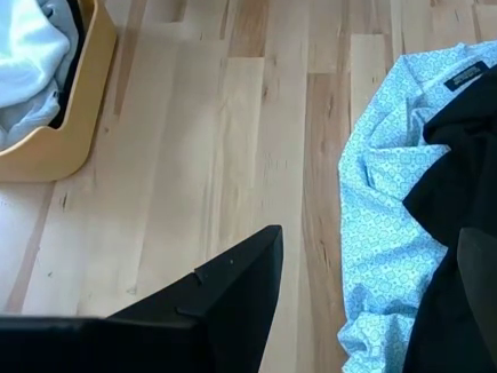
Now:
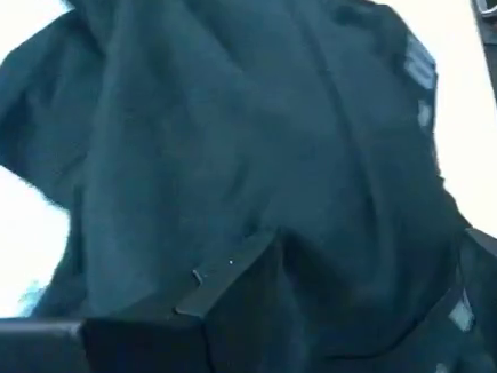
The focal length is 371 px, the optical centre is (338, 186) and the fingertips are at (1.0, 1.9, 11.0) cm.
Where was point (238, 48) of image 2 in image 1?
out of view
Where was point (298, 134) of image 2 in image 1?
out of view
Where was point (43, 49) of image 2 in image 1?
[441, 168]
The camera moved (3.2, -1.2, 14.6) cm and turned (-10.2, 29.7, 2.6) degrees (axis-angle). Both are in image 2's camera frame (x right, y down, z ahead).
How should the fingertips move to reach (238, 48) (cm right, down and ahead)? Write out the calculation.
In image 1: out of view, so can't triangulate
Estimated depth ~ 13.1 cm
Right of the camera = (x - centre x) * depth / focal length = (238 - 338) * 13.1 / 371 = -3.5 cm
Down from the camera = (y - centre y) * depth / focal length = (48 - 186) * 13.1 / 371 = -4.9 cm
From the fingertips = (right, down, depth) - fingertips = (-3.5, -4.9, 13.1) - (1.0, 1.9, 11.0) = (-4.5, -6.8, 2.1) cm
Would the fingertips close on that exact spot? no
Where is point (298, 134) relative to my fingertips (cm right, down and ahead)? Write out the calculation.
In image 1: out of view, so can't triangulate
Estimated depth ~ 12.6 cm
Right of the camera = (x - centre x) * depth / focal length = (298 - 338) * 12.6 / 371 = -1.4 cm
Down from the camera = (y - centre y) * depth / focal length = (134 - 186) * 12.6 / 371 = -1.8 cm
From the fingertips = (right, down, depth) - fingertips = (-1.4, -1.8, 12.6) - (1.0, 1.9, 11.0) = (-2.4, -3.7, 1.6) cm
Would the fingertips close on that exact spot? no
